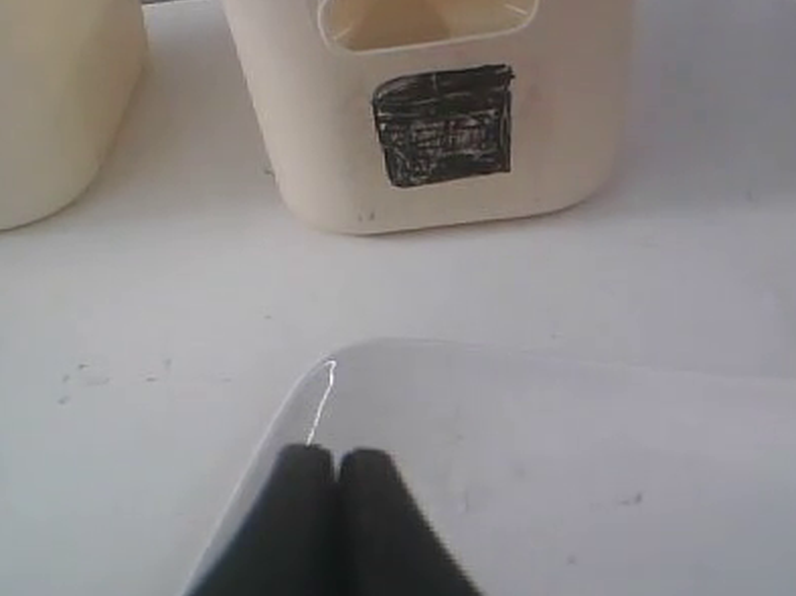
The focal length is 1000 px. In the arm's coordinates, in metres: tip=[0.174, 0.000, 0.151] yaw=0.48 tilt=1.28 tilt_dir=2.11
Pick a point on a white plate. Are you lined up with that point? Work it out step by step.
White plate: pixel (661, 534)
Where the gripper would land if it went straight down: below the picture
Gap right in the picture ≈ 0.071 m
Gap up in the picture ≈ 0.119 m
Picture right, in the arm's axes = (cos(yaw), sin(yaw)) = (cos(0.48), sin(0.48)) = (0.887, 0.462)
Picture up, in the arm's axes = (-sin(yaw), cos(yaw)) = (-0.462, 0.887)
Move = gap right * picture right + gap up * picture up = 0.071 * (0.887, 0.462) + 0.119 * (-0.462, 0.887) = (0.008, 0.138) m
Goal = tip + move = (0.174, 0.000) + (0.008, 0.138) = (0.182, 0.138) m
Length of the move = sqrt(0.008^2 + 0.138^2) = 0.138 m
Lined up (within 0.02 m)? 0.138 >= 0.02, so no
